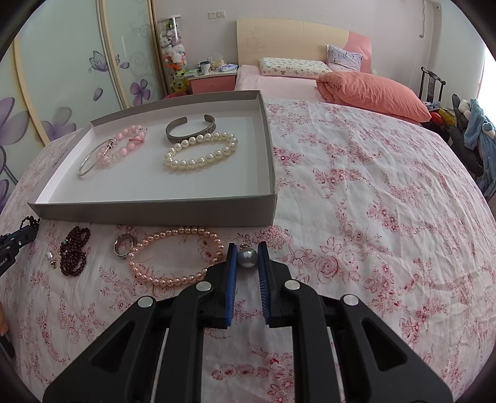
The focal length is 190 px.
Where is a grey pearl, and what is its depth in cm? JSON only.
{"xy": [247, 257], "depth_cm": 11.5}
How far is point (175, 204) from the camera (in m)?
0.117
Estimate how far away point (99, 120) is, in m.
0.256
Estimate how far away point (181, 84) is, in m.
1.641
